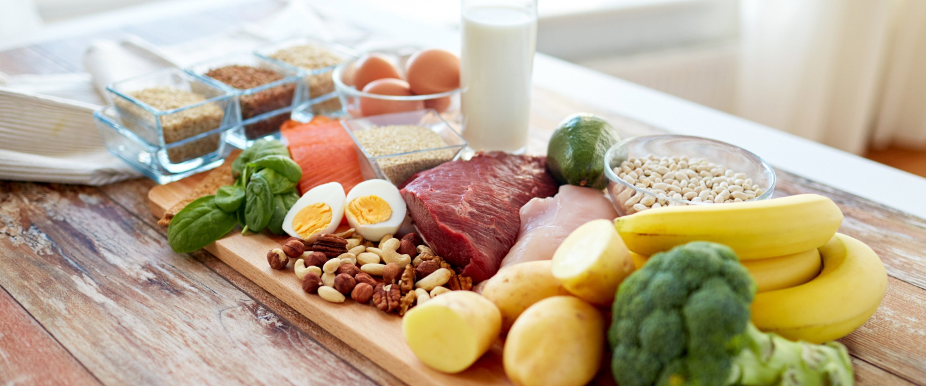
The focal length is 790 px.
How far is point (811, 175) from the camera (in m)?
0.881
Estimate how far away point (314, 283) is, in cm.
66.1
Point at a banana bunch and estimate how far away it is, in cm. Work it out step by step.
Location: (778, 259)
Opposite edges: (622, 217), (883, 296)
Apparent size = sqrt((883 - 622)**2 + (296 - 217)**2) = 273 px
Physical size ~ 20.0 cm
Depth = focal length * physical size / apparent size = 790 * 20.0 / 273 = 57.9 cm
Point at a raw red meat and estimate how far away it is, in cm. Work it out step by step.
Location: (476, 207)
Opposite edges: (422, 235), (544, 168)
Apparent size = sqrt((544 - 422)**2 + (235 - 168)**2) = 139 px
Physical size ~ 12.7 cm
Depth = focal length * physical size / apparent size = 790 * 12.7 / 139 = 72.2 cm
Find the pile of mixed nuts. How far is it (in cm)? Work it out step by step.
Location: (369, 269)
Opposite edges: (267, 256), (470, 282)
Apparent size = sqrt((470 - 267)**2 + (282 - 256)**2) = 205 px
Physical size ~ 17.6 cm
Depth = focal length * physical size / apparent size = 790 * 17.6 / 205 = 67.8 cm
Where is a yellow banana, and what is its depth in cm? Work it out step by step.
Location: (736, 226)
Opposite edges: (618, 231), (842, 220)
Apparent size = sqrt((842 - 618)**2 + (231 - 220)**2) = 224 px
Physical size ~ 16.5 cm
Depth = focal length * physical size / apparent size = 790 * 16.5 / 224 = 58.2 cm
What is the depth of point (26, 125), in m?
0.872
